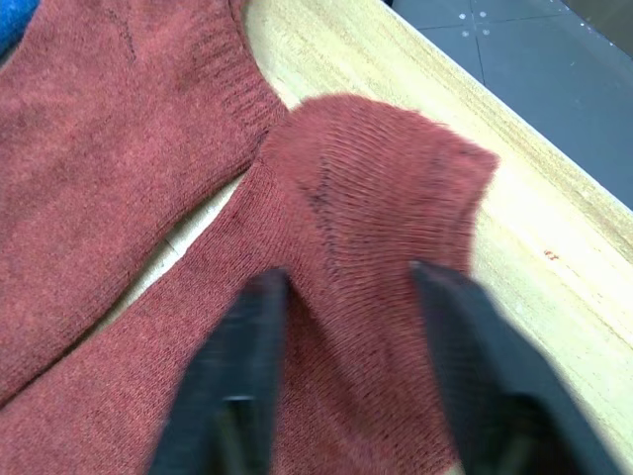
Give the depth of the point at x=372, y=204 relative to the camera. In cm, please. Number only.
10.3
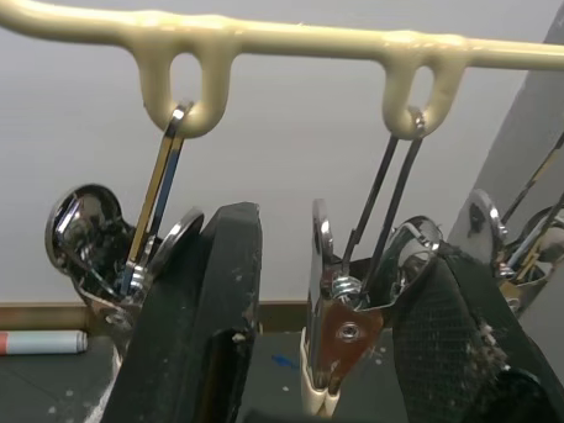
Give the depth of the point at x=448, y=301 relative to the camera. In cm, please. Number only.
7.6
